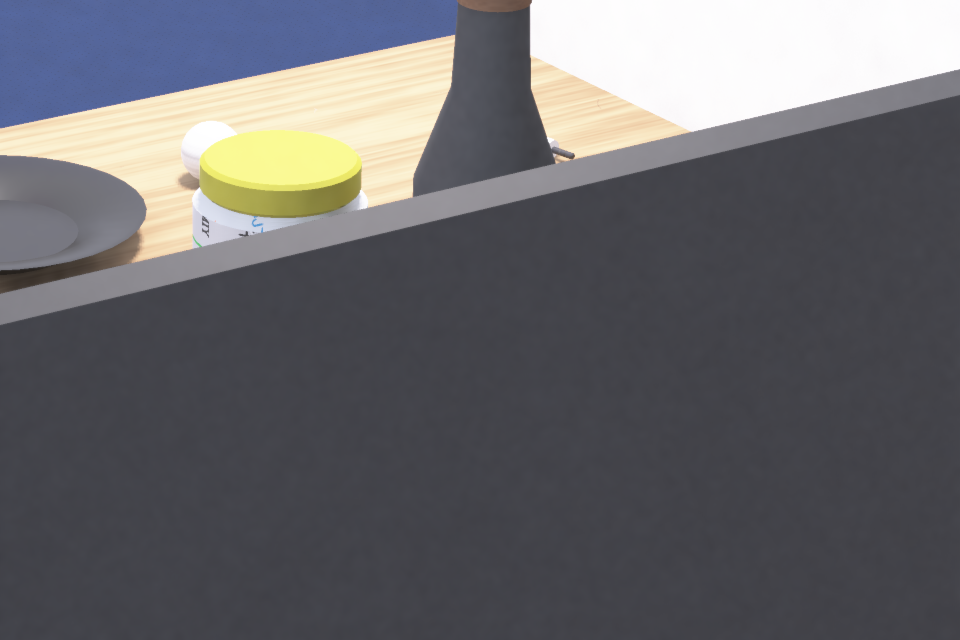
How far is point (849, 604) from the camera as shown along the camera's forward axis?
4.400 feet

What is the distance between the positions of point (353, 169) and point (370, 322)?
413mm

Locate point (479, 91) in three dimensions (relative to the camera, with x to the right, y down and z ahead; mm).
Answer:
(0, -90, 1461)

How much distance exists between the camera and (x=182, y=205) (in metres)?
1.826

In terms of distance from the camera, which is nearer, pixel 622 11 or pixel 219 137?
pixel 219 137

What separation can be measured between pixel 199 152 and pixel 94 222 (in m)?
0.082

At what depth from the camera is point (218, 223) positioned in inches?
61.31

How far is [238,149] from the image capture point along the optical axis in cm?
158.2

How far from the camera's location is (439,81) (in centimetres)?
200.5

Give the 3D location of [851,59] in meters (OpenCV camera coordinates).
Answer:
(0.183, -0.129, 1.830)

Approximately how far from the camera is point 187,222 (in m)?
1.806

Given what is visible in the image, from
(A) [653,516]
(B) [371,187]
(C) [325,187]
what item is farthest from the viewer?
(B) [371,187]

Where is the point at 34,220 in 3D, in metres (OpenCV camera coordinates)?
(-0.215, -0.048, 1.791)

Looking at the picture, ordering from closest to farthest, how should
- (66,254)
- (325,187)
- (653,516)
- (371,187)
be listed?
1. (653,516)
2. (325,187)
3. (66,254)
4. (371,187)

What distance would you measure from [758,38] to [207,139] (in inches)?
11.25

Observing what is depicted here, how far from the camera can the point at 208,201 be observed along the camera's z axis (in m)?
1.568

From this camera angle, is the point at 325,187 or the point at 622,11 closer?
the point at 325,187

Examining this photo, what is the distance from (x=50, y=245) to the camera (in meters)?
1.763

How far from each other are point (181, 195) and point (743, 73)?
0.297 metres

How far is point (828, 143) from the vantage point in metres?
1.253

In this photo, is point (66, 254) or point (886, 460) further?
point (66, 254)

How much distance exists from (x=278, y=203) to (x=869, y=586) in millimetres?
336

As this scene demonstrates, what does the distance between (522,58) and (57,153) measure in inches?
19.06
